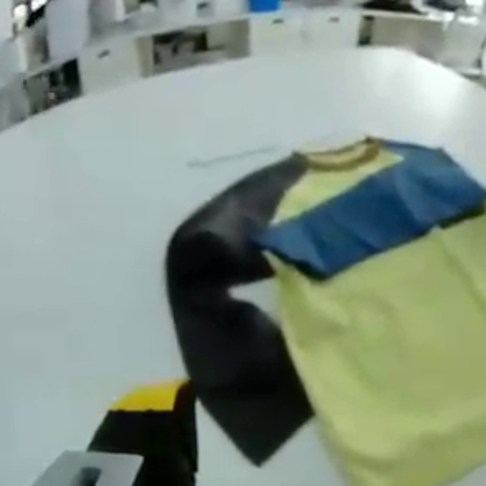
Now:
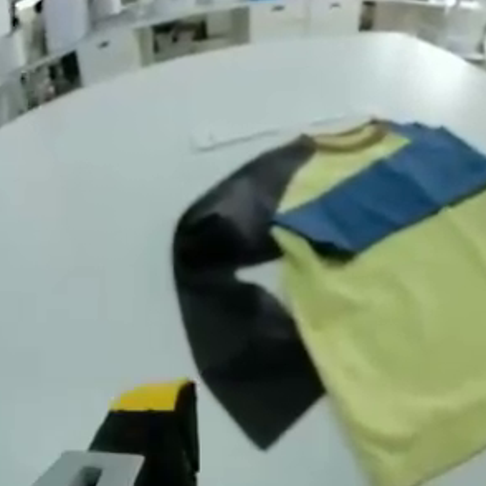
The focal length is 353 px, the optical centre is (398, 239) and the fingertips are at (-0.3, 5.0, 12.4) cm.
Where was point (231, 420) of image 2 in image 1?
[227, 437]
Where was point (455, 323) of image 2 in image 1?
[442, 344]
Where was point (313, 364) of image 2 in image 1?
[302, 384]
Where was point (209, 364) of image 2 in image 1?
[204, 382]
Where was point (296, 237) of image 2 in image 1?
[282, 256]
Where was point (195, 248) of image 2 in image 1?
[188, 265]
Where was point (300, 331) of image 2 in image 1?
[288, 351]
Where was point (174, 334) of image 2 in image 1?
[167, 350]
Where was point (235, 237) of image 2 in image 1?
[226, 254]
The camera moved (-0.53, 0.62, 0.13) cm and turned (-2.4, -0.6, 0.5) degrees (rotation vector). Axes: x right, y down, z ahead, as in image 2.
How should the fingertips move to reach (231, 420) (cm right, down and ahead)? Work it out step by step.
Same point in image 1: (227, 437)
Lens distortion: too large to triangulate
Estimated depth ≈ 20.1 cm
Right of the camera ≈ -11.6 cm
Down from the camera ≈ 12.6 cm
Offset = (right, down, depth) - fingertips = (-11.6, 12.6, 20.1) - (-0.3, 5.0, 12.4) = (-11.3, 7.6, 7.7) cm
Between the fingers? no
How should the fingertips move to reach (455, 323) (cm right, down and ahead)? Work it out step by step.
Same point in image 1: (442, 344)
Lens distortion: small
Corrected for the turn = (442, 344) rotated by (2.4, 0.6, -0.5) degrees = (446, 328)
Parallax in x = 446 - 455 = -9 px, too small to triangulate
Estimated depth ≈ 28.6 cm
Right of the camera ≈ 4.8 cm
Down from the camera ≈ 7.0 cm
Offset = (right, down, depth) - fingertips = (4.8, 7.0, 28.6) - (-0.3, 5.0, 12.4) = (5.1, 2.0, 16.2) cm
Between the fingers? no
